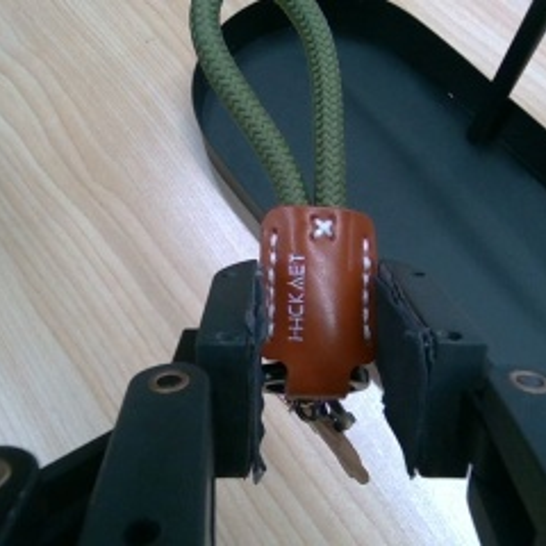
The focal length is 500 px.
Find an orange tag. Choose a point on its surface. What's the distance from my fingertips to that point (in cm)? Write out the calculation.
Where the fingertips would meet: pixel (315, 301), depth: about 11.2 cm
Orange tag: pixel (319, 251), depth: about 9.9 cm
Ahead = object depth - fingertip depth = 9.9 - 11.2 = -1.3 cm
Right of the fingertips: about 0.0 cm
Down from the fingertips: about -1.1 cm
Straight-line distance = sqrt(ahead^2 + right^2 + down^2) = sqrt((-1.3)^2 + 0.0^2 + (-1.1)^2) = 1.7 cm
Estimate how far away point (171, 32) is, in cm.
34.6
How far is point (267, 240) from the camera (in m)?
0.10
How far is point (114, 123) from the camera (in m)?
0.32
